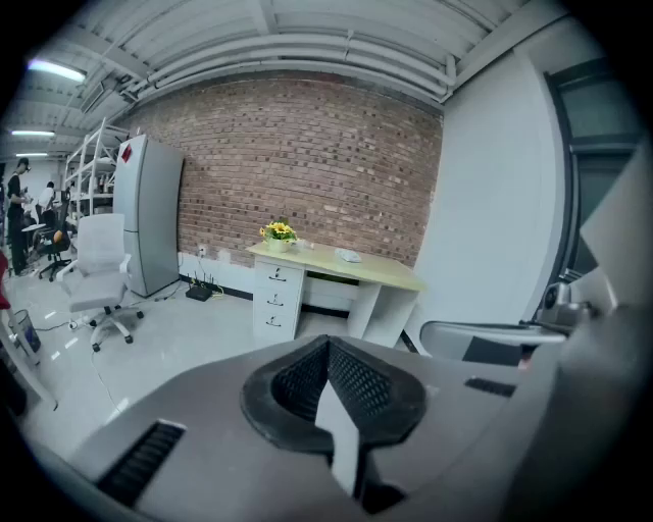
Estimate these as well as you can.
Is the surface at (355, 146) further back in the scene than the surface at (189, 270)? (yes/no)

no

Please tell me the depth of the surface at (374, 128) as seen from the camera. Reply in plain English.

The depth is 1.17 m.

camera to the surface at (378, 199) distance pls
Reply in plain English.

About 1.35 m.

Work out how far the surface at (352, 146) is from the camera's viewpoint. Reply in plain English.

About 1.22 m.

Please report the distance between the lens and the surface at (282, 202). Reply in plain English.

Looks like 1.35 m.

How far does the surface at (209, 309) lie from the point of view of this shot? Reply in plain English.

Roughly 1.24 m from the viewpoint.

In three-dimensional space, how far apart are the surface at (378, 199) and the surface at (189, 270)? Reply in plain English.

roughly 2.21 m

